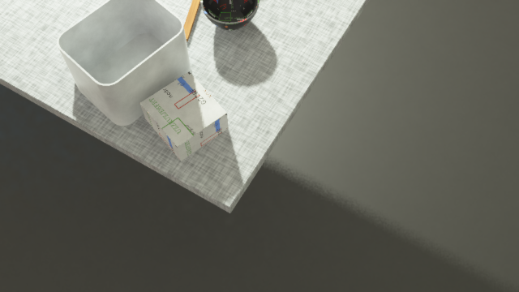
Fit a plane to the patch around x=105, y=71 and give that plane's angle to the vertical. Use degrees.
90
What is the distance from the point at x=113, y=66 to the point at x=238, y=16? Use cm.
30.0
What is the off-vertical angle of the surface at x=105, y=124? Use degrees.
90
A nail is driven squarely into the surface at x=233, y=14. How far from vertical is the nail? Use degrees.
0
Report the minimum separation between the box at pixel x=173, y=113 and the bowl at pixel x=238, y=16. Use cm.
13.8
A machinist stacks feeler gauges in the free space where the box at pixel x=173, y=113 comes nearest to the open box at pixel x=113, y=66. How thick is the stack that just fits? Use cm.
1.1
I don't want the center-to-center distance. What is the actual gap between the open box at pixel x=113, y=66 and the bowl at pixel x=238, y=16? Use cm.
8.6
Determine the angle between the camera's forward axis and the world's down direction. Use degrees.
28
